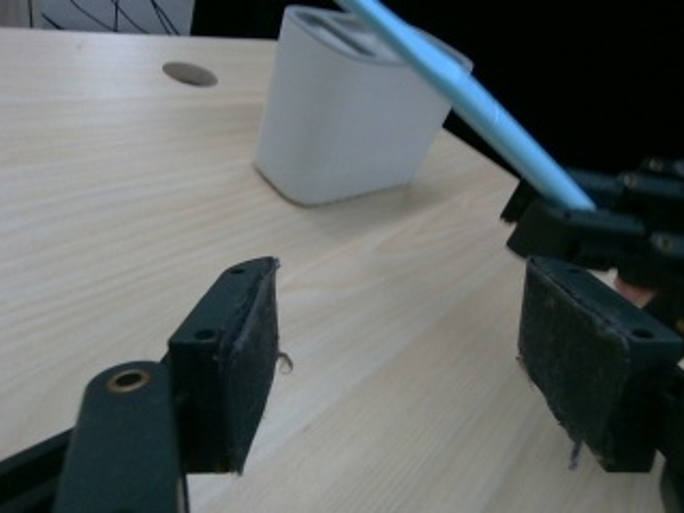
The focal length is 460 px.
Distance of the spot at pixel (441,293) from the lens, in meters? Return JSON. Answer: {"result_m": 0.314}
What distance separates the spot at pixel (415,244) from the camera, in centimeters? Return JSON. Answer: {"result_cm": 34.9}
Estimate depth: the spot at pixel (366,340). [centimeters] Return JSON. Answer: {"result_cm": 25.9}
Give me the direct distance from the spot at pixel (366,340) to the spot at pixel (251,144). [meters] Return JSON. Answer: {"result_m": 0.200}
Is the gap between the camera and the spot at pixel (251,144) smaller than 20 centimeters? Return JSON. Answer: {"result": false}
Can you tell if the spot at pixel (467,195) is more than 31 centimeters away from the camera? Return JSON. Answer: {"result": true}
